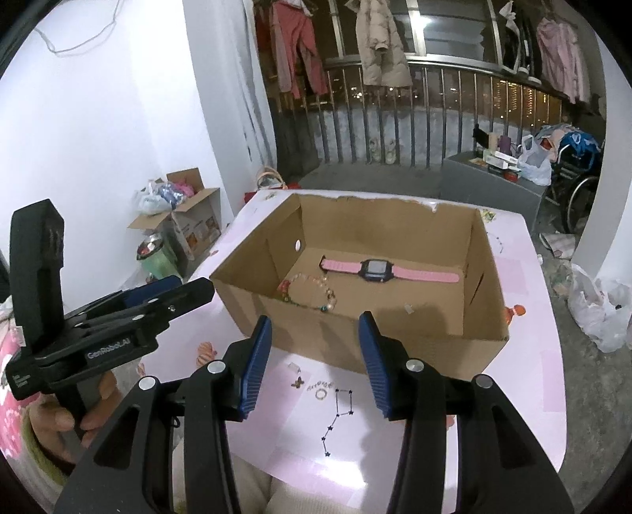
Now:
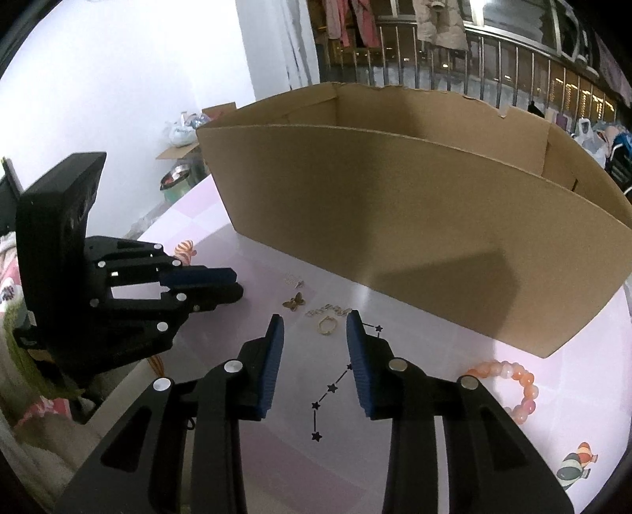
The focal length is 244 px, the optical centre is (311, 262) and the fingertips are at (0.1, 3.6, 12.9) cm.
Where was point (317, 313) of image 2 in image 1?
[313, 387]
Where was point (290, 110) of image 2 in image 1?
[268, 235]
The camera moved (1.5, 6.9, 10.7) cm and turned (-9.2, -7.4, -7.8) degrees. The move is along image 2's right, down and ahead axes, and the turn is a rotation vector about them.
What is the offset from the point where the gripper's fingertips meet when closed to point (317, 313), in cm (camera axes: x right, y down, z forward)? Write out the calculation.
Same point in image 1: (313, 387)
Lens distortion: too large to triangulate
Depth ≈ 17.0 cm
Right of the camera = (x − centre x) × depth ÷ focal length = (317 − 311) × 17.0 ÷ 244 = 0.4 cm
Down from the camera = (y − centre y) × depth ÷ focal length = (313 − 262) × 17.0 ÷ 244 = 3.6 cm
From the fingertips = (right, down, depth) − fingertips = (0.4, 3.6, 17.0) − (0.1, 3.6, 12.9) = (0.3, 0.0, 4.1) cm
Between the fingers? no
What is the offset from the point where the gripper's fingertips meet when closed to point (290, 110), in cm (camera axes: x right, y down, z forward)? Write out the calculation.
Same point in image 1: (268, 235)
Lens distortion: too large to triangulate
Depth ≈ 23.3 cm
Right of the camera ≈ -2.4 cm
Down from the camera ≈ -16.9 cm
From the fingertips = (right, down, depth) − fingertips = (-2.4, -16.9, 23.3) − (0.1, 3.6, 12.9) = (-2.5, -20.5, 10.4) cm
Between the fingers? no
